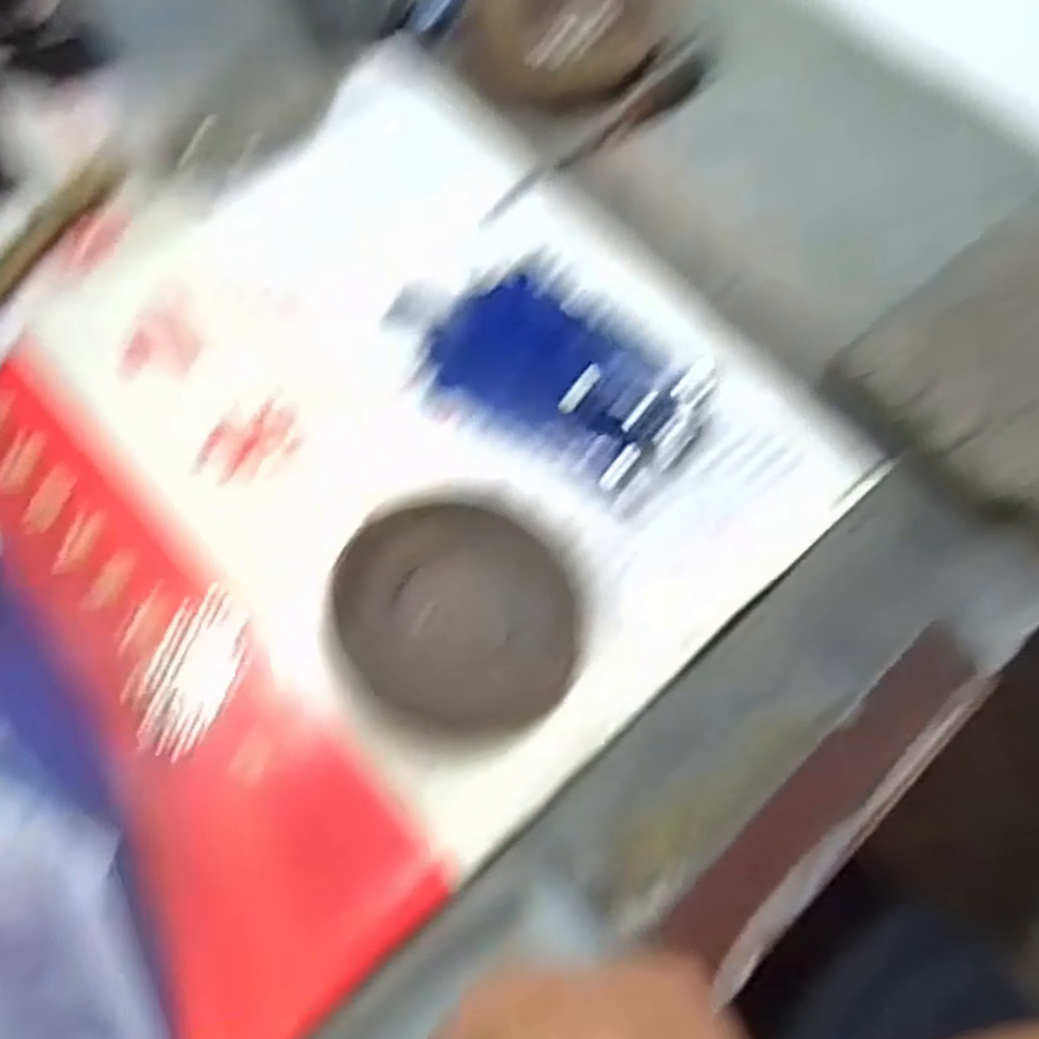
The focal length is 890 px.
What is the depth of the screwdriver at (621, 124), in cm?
51.4
